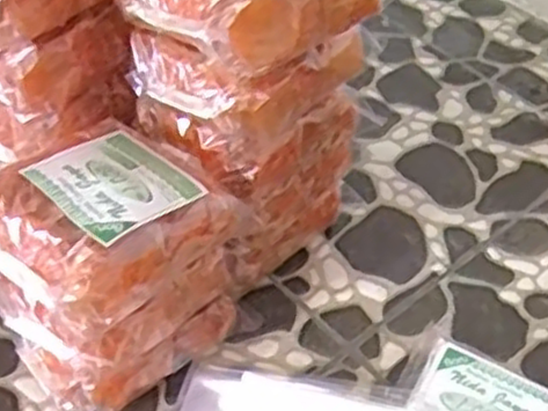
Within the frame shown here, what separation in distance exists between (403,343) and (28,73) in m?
0.367

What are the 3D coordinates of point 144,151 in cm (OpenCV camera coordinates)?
(-9.3, -3.9, 56.3)

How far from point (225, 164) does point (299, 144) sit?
0.061 m

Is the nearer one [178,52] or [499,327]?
[178,52]

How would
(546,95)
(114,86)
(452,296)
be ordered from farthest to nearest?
(546,95)
(452,296)
(114,86)

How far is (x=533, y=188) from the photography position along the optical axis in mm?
780

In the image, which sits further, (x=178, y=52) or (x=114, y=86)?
(x=114, y=86)

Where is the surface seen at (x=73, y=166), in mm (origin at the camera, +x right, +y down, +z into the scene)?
(-135, -27, 528)

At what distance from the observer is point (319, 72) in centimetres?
56.1

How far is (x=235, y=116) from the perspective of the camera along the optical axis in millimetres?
530

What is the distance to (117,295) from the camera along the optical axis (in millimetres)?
485

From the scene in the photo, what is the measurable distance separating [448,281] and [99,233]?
1.132ft

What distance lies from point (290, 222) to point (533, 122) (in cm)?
34.5

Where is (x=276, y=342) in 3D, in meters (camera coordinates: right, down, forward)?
(0.002, 0.114, 0.653)

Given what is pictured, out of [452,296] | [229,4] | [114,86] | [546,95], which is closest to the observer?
[229,4]

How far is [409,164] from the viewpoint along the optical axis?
80.3 centimetres

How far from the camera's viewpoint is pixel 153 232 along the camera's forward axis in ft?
1.661

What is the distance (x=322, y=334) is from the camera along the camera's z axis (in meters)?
0.664

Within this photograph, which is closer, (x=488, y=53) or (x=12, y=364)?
(x=12, y=364)

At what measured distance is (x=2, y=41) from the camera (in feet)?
1.730

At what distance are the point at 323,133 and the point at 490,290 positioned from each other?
0.224 metres

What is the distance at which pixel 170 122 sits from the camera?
0.601 metres

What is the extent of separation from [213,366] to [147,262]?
16.2cm
